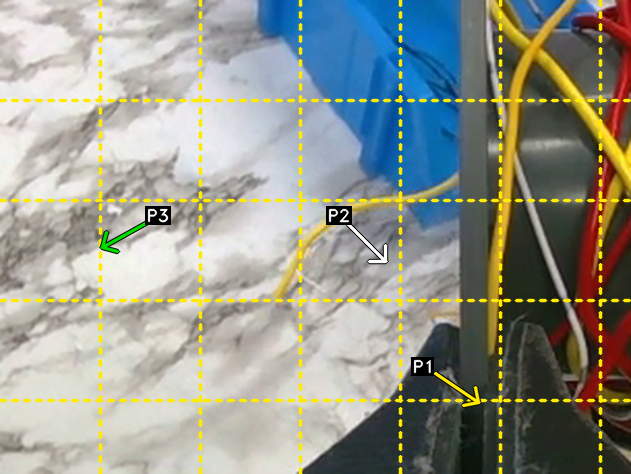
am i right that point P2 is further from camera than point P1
yes

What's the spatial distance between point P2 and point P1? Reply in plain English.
About 473 mm, straight-line.

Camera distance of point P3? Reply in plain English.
565 mm, roughly.

